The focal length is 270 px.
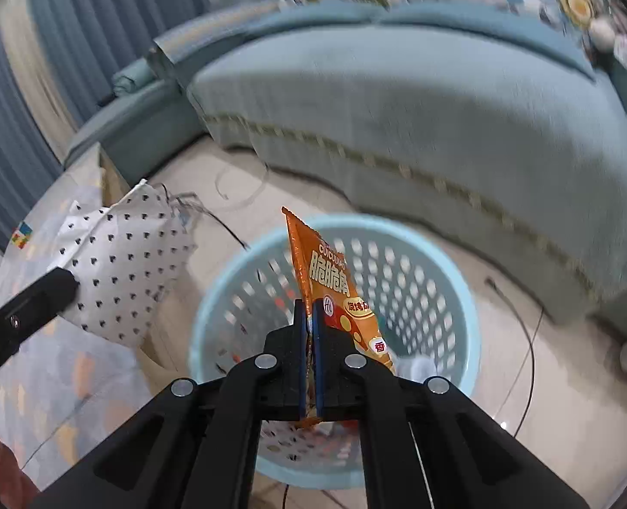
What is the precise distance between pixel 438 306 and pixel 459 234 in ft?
1.188

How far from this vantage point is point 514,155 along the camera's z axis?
1.011 feet

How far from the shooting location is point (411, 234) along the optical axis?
264 millimetres

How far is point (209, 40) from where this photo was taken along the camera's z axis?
2.684 feet

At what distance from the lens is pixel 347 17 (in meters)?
0.602

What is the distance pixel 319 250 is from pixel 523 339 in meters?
0.567

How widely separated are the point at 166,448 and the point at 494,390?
0.582 m

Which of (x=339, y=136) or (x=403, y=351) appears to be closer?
(x=403, y=351)

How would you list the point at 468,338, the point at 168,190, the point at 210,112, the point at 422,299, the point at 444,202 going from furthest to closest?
the point at 168,190
the point at 210,112
the point at 444,202
the point at 422,299
the point at 468,338

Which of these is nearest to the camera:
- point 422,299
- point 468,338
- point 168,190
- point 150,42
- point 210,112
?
point 468,338

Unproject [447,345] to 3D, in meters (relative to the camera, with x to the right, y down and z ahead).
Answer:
(0.135, 0.092, 0.234)

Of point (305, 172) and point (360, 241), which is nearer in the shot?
point (360, 241)

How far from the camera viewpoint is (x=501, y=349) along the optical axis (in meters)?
0.436

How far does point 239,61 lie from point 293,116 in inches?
13.16

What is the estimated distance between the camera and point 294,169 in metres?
0.840

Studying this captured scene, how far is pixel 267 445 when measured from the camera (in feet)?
0.627

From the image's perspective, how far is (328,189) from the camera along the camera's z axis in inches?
32.17

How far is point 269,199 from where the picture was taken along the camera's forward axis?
85.7 cm

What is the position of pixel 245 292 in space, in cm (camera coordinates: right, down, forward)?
(-7.9, 4.5, 30.5)

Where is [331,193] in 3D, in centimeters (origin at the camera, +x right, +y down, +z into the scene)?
(5.7, -18.8, 80.2)

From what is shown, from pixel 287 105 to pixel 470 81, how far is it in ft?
1.510

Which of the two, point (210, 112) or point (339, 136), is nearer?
point (339, 136)

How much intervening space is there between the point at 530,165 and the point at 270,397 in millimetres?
455
